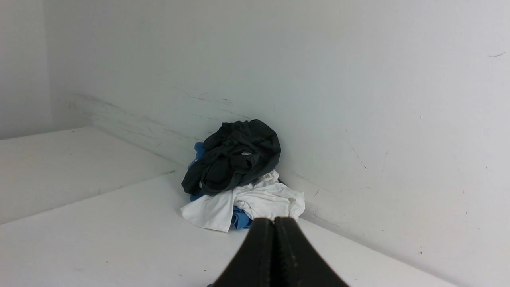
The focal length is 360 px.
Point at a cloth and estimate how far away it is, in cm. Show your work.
Position in the image: (243, 150)
Edge pixels: (187, 171), (277, 137)
Size in the image = sqrt((277 - 187)**2 + (171 - 137)**2) = 96 px
Real size ~ 26.8 cm
Depth = focal length * real size / size in the image = 360 * 26.8 / 96 = 100.5 cm
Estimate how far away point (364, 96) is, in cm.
77.6
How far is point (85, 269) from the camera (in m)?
0.689
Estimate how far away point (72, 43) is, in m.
1.484
